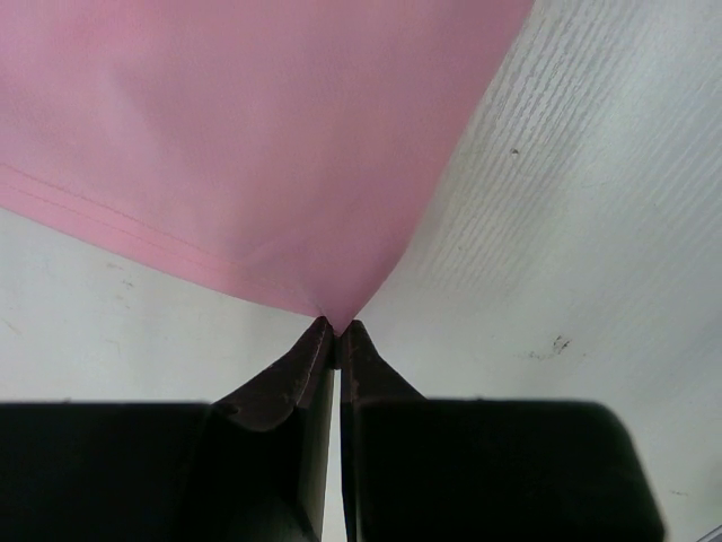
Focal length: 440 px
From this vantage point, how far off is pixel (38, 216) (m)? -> Close to 0.183 meters.
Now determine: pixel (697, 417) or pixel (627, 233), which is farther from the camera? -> Pixel (697, 417), I'd say.
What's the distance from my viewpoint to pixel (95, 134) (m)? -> I'd say 0.162 meters.
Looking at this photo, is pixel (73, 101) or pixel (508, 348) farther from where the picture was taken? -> Pixel (508, 348) lies farther out.
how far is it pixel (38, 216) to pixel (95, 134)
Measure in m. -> Best guess: 0.050 meters.
